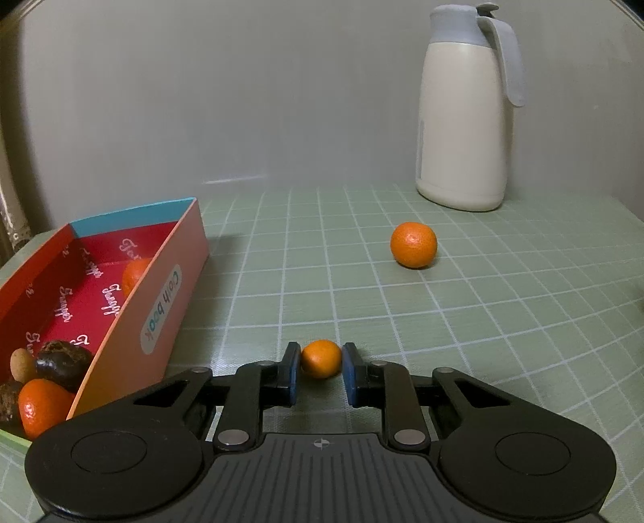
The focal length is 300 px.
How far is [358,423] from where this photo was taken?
133 mm

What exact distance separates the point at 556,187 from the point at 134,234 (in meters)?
0.684

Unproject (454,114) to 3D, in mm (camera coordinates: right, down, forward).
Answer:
(147, -183, 274)

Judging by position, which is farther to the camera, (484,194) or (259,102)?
(259,102)

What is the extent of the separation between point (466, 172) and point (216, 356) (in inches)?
12.57

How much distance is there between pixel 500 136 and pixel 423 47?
0.191 metres

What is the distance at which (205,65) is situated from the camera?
0.327 meters

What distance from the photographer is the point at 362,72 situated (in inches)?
13.73

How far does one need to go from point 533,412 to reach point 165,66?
0.528 meters

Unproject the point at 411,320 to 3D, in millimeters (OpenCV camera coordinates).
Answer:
(59, 28, 191)

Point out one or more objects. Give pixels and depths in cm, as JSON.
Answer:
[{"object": "small mandarin", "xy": [320, 357], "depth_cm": 14.3}, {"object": "larger mandarin", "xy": [413, 244], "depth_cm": 22.3}, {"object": "box wall", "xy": [169, 295], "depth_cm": 17.6}, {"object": "green grid mat", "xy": [483, 322], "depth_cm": 18.4}]

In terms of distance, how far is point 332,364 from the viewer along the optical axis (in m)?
0.144

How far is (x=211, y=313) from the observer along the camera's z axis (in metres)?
0.203

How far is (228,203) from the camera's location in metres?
0.384

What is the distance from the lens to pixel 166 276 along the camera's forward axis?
0.565 feet

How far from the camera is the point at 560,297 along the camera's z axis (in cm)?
19.7

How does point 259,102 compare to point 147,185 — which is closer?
point 259,102

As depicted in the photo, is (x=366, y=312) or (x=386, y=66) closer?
(x=366, y=312)
